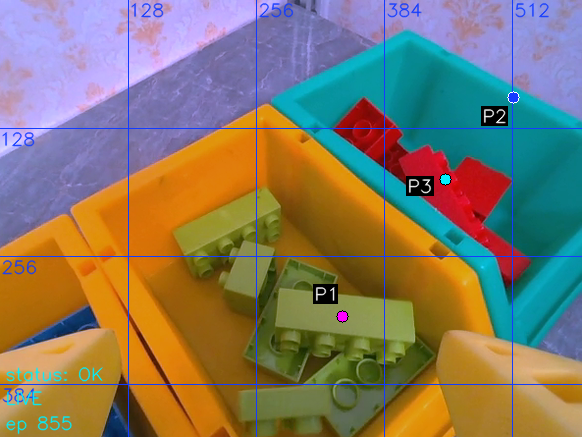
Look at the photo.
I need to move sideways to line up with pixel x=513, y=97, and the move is 0.136 meters right.
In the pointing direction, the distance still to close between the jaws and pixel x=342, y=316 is 0.069 meters.
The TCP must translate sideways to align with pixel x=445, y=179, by 0.090 meters right.
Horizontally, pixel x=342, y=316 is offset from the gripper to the right.
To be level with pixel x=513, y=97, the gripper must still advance 0.160 meters.
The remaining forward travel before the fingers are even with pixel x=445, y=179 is 0.125 meters.
